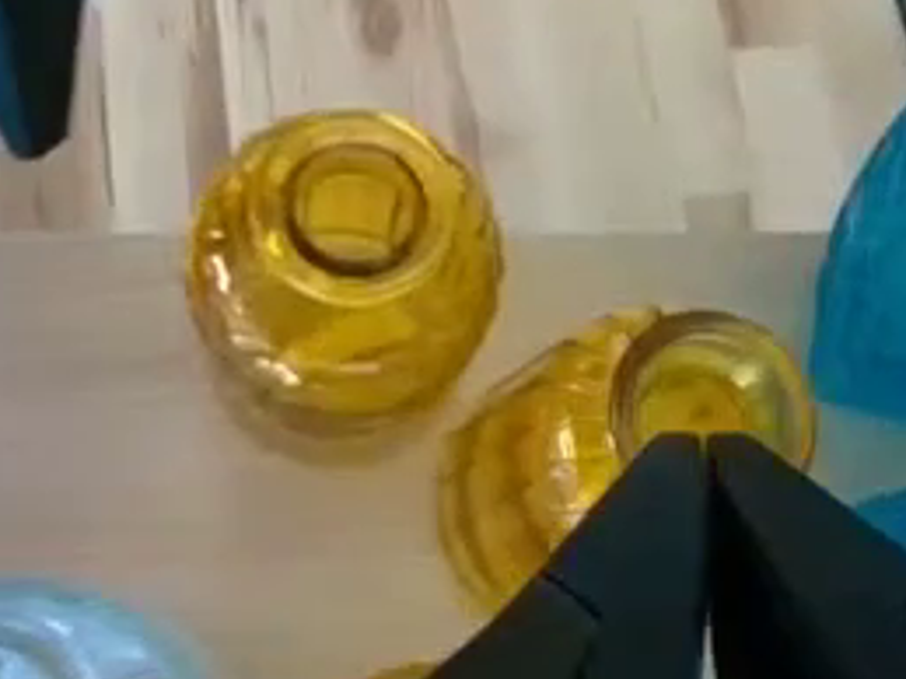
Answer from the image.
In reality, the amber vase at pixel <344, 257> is 6 cm wide.
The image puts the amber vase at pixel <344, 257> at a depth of 20 cm.
